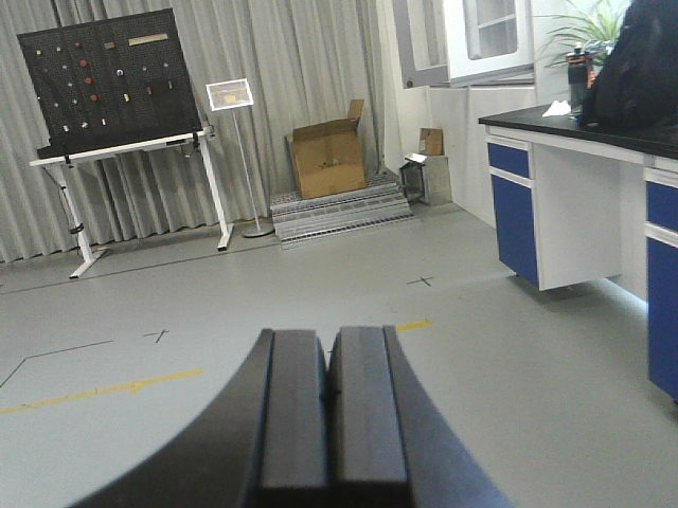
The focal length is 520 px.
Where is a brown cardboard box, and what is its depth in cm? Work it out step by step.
Location: (328, 150)
Edges: (292, 150), (361, 148)
Span in pixels = √((361 − 292)² + (150 − 148)²) = 69 px
Real span ≈ 50.9 cm
Depth = focal length × real span / span in pixels = 520 × 50.9 / 69 = 383.6 cm
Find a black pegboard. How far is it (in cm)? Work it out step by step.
Location: (111, 82)
Edges: (38, 95), (187, 69)
Span in pixels = √((187 − 38)² + (95 − 69)²) = 151 px
Real span ≈ 97.6 cm
Depth = focal length × real span / span in pixels = 520 × 97.6 / 151 = 336.1 cm
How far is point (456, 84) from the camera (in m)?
2.344
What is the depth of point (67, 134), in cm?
349.6
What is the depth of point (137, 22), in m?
3.364
